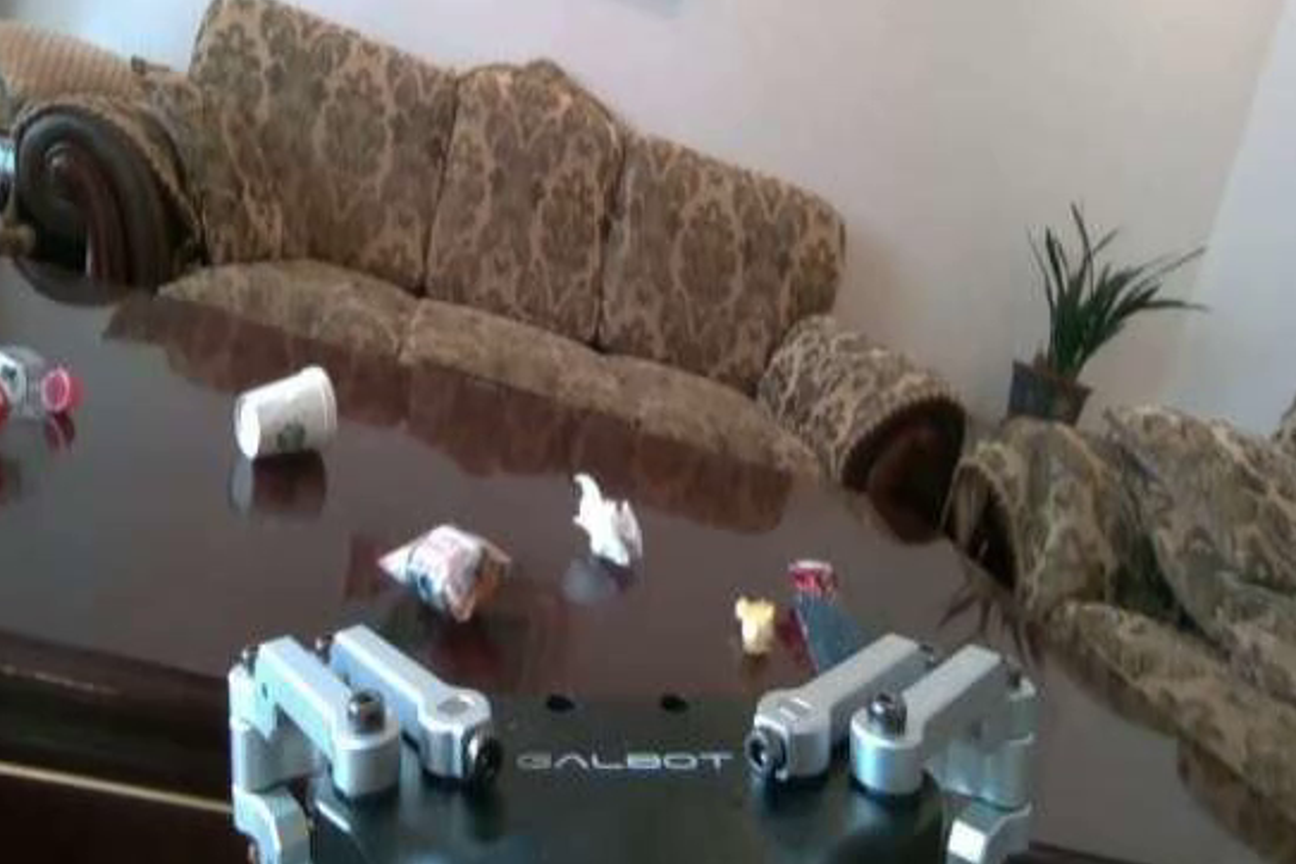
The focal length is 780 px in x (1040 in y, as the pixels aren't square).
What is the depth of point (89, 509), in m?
0.711
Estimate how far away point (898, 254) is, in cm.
286.0
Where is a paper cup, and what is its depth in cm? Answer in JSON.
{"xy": [289, 416], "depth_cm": 89.0}
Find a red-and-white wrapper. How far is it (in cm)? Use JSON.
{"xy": [452, 566], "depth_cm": 70.9}
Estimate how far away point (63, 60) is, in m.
2.064
